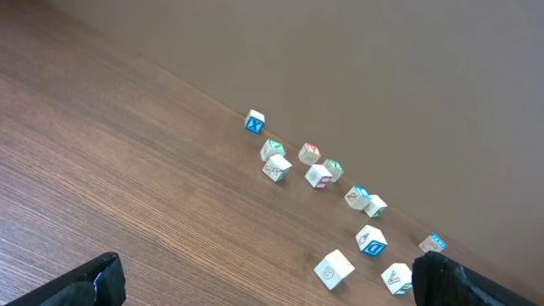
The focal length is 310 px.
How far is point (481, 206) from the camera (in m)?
0.638
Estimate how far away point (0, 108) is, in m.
0.315
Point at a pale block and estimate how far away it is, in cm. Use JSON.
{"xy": [357, 197], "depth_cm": 54.8}
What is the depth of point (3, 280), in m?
0.202
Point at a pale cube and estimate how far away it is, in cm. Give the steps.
Location: (397, 277)
Edges: (391, 266), (406, 291)
Size in pixels = √((406 - 391)² + (291 - 266)²) = 29 px
Actual size ≈ 3.9 cm
Depth = focal length × actual size / size in pixels = 310 × 3.9 / 29 = 41.7 cm
